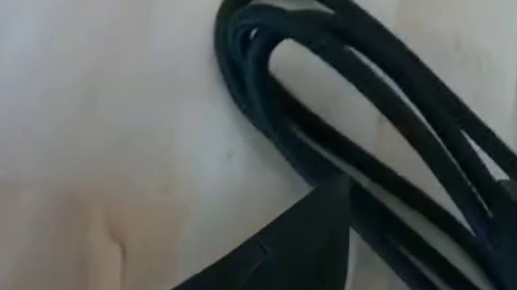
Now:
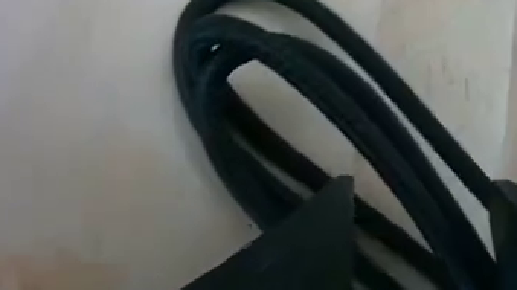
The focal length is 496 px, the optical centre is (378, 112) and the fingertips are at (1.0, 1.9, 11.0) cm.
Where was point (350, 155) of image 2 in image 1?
[373, 120]
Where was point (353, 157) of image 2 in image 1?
[375, 122]
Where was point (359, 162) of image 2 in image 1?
[381, 126]
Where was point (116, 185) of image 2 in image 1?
[178, 145]
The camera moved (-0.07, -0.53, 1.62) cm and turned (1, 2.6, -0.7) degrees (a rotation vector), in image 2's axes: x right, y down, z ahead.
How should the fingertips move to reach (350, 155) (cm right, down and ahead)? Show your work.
In image 1: (373, 120)
Lens distortion: small
Corrected for the turn = (373, 120) rotated by (-1, -2.6, 0.7) degrees = (350, 128)
Disparity in y = 128 - 155 = -27 px
Pixels from centre = 128 - 112 = 16 px
Depth = (focal length · move down - pixels from centre · move ahead) / disparity = (496 · (-0.53) - 16 · 1.62) / (-27) = (-262.88 - 25.92) / (-27) = -288.8 / (-27) = 10.7 cm
Right of the camera = (x - centre x) · depth / focal length = (350 - 378) · 10.7 / 496 = -0.6 cm
Down from the camera = (y - centre y) · depth / focal length = (155 - 112) · 10.7 / 496 = 0.9 cm
From the fingertips = (right, down, depth) - fingertips = (-0.6, 0.9, 10.7) - (1.0, 1.9, 11.0) = (-1.6, -1.0, -0.3) cm
Would closing now pinch that exact spot? maybe
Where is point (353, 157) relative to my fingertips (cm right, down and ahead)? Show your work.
In image 1: (375, 122)
Lens distortion: small
Corrected for the turn = (375, 122) rotated by (-1, -2.6, 0.7) degrees = (352, 131)
Disparity in y = 131 - 157 = -26 px
Pixels from centre = 131 - 112 = 19 px
Depth = (focal length · move down - pixels from centre · move ahead) / disparity = (496 · (-0.53) - 19 · 1.62) / (-26) = (-262.88 - 30.78) / (-26) = -293.66 / (-26) = 11.3 cm
Right of the camera = (x - centre x) · depth / focal length = (353 - 378) · 11.3 / 496 = -0.6 cm
Down from the camera = (y - centre y) · depth / focal length = (157 - 112) · 11.3 / 496 = 1.0 cm
From the fingertips = (right, down, depth) - fingertips = (-0.6, 1.0, 11.3) - (1.0, 1.9, 11.0) = (-1.6, -0.9, 0.3) cm
Would closing now pinch that exact spot? maybe
